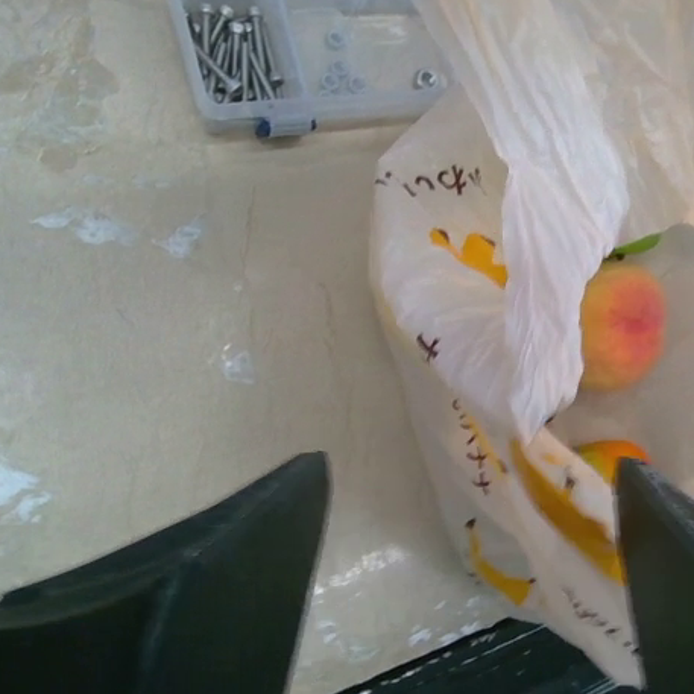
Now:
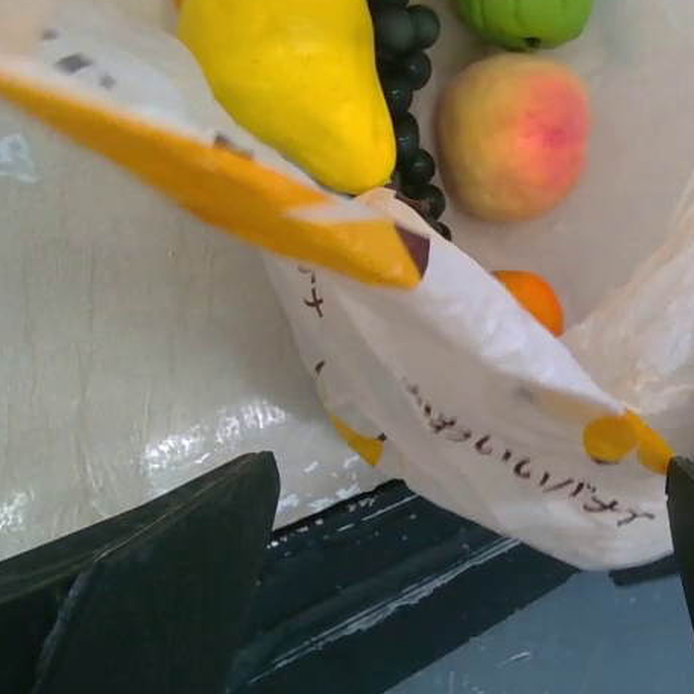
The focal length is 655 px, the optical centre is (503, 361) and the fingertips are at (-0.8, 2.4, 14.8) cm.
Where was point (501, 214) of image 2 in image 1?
[596, 386]
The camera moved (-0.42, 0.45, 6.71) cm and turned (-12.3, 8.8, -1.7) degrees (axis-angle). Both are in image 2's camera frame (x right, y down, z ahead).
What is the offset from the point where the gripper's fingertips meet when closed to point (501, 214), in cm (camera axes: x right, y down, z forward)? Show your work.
Match in image 1: (596, 386)
Lens distortion: small
Corrected for the turn = (596, 386) rotated by (12.3, -8.8, 1.7) degrees = (496, 246)
Parallax in y = 246 - 214 = 32 px
Pixels from centre = 246 - 361 = -115 px
Depth = (focal length * move down - pixels from centre * move ahead) / parallax = (655 * 0.45 - (-115) * 6.71) / 32 = (294.75 - (-771.65)) / 32 = 1066.4 / 32 = 33.3 cm
Right of the camera = (x - centre x) * depth / focal length = (501 - 503) * 33.3 / 655 = -0.1 cm
Down from the camera = (y - centre y) * depth / focal length = (214 - 361) * 33.3 / 655 = -7.5 cm
Offset = (right, down, depth) - fingertips = (-0.1, -7.5, 33.3) - (-0.8, 2.4, 14.8) = (0.7, -9.9, 18.5) cm
Between the fingers? no
